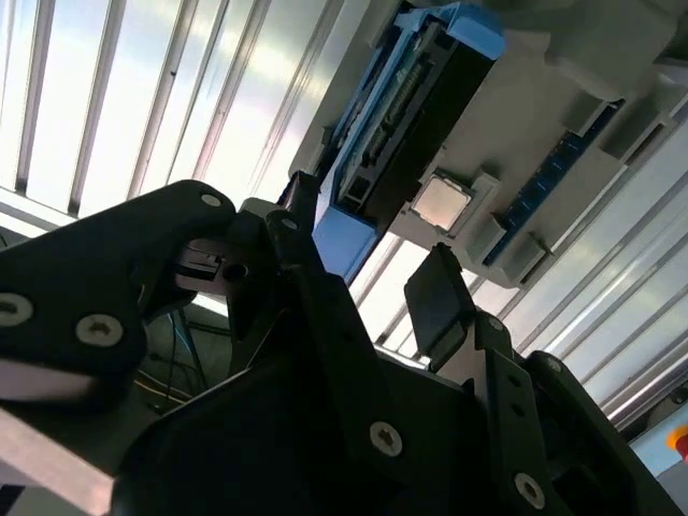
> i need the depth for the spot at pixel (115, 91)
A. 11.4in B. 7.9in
A
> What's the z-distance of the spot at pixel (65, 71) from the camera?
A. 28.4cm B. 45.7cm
A
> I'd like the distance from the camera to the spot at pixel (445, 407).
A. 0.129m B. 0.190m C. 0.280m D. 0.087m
D
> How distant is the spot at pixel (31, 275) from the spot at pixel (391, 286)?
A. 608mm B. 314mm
B
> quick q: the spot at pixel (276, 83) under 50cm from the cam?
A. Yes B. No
A
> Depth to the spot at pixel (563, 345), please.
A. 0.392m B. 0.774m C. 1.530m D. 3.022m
A
